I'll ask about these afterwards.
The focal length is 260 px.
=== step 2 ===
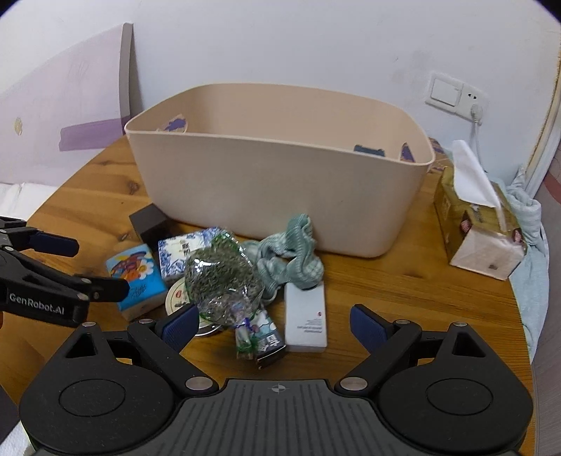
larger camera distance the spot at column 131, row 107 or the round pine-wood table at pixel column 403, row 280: spot at column 131, row 107
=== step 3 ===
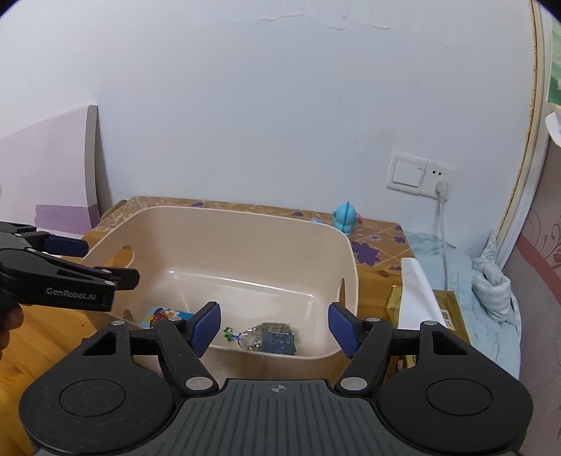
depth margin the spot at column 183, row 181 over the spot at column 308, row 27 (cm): 24.1
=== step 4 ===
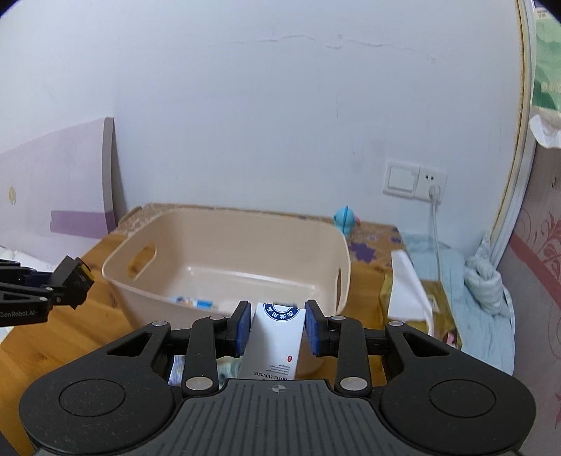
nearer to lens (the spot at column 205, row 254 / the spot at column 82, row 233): spot at column 205, row 254
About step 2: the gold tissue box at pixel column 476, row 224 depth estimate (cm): 21.3
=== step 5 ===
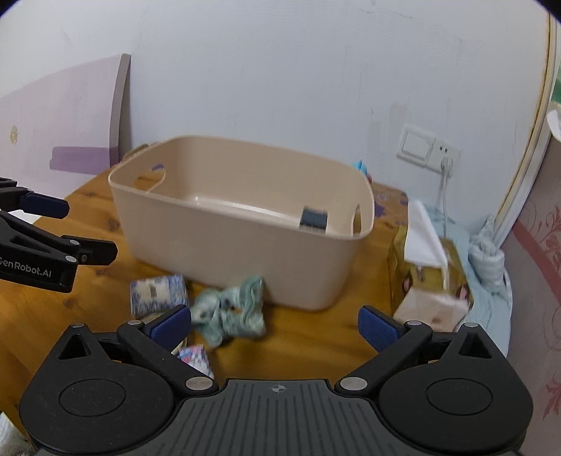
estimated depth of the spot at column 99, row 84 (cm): 52.6
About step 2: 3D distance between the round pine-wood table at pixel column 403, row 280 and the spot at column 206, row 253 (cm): 18.9
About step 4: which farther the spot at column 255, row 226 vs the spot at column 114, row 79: spot at column 114, row 79
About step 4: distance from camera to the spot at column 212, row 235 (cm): 43.2
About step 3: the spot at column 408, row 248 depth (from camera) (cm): 52.3
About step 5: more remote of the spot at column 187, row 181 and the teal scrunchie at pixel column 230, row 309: spot at column 187, row 181
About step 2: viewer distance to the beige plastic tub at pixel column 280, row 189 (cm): 20.2
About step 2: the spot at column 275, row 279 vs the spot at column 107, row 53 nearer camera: spot at column 275, row 279
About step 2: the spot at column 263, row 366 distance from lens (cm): 17.8
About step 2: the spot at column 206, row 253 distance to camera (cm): 18.5
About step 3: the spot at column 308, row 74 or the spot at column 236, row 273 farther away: spot at column 308, row 74
